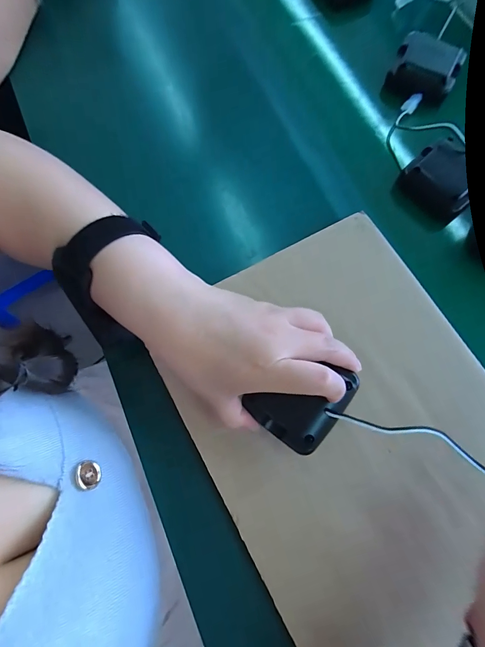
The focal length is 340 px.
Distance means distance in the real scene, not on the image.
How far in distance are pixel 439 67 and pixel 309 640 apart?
0.561 meters

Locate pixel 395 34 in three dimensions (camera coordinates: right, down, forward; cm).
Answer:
(21.3, -40.2, 47.8)

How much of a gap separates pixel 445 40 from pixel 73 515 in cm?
57.4

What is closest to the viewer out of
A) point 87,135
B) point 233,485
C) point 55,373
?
point 55,373

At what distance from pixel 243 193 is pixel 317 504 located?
0.622 m

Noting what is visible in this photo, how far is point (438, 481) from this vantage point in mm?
266

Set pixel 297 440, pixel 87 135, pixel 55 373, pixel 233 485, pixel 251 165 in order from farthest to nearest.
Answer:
pixel 251 165
pixel 87 135
pixel 233 485
pixel 297 440
pixel 55 373

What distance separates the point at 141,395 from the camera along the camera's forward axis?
29.5cm

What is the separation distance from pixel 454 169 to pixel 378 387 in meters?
0.234

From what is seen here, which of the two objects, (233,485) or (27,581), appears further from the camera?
(233,485)

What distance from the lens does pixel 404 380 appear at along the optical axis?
0.976ft

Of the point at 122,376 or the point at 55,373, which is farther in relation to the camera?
the point at 122,376

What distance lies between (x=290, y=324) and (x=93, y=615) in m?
0.196

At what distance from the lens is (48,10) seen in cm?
41.1

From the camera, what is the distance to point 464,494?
256 mm

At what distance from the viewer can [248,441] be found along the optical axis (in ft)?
0.907

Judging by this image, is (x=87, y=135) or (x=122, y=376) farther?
(x=87, y=135)

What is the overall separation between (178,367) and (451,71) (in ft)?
1.461

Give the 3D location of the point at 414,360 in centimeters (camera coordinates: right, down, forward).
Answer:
(15.3, 3.3, 30.6)

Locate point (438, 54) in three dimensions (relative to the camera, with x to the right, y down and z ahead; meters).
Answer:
(0.220, -0.302, 0.386)

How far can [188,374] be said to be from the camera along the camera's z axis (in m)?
0.227

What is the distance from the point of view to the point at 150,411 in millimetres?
295

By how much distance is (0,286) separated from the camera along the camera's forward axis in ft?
0.935
